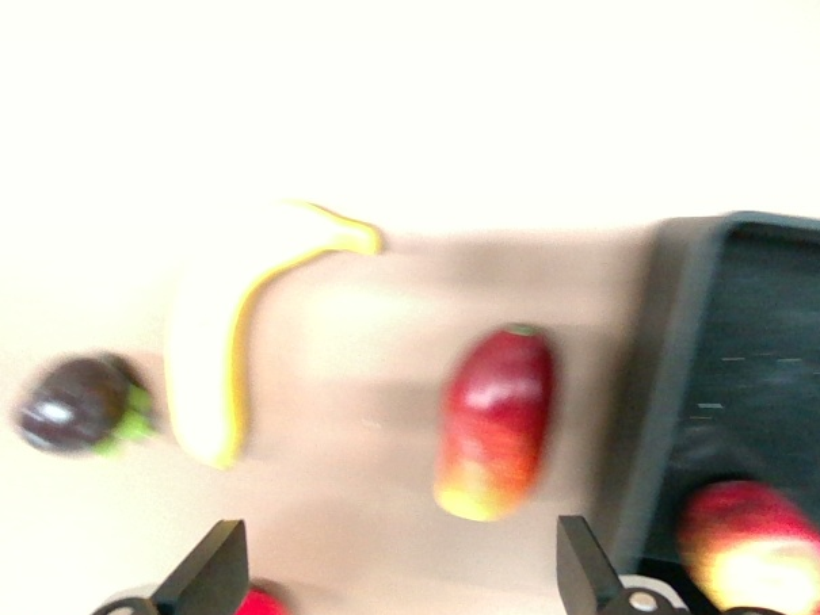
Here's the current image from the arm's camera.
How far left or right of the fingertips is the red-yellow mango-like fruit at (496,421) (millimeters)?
right 41 millimeters
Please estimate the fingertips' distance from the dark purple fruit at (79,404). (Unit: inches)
9.9 inches
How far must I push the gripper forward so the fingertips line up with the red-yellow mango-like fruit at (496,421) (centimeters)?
11.1 centimeters
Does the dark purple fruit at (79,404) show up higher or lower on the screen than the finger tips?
higher
